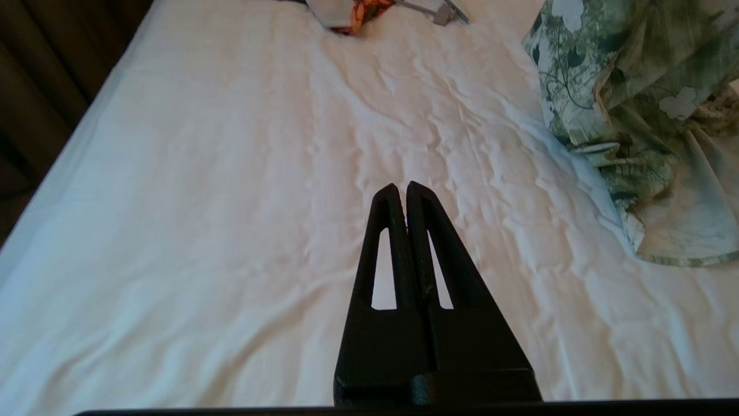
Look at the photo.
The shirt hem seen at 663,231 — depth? 446 millimetres
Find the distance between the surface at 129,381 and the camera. 308 millimetres
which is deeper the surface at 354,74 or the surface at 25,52 The surface at 25,52
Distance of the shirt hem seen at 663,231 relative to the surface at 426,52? 484 millimetres
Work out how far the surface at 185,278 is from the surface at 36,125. 1007 millimetres
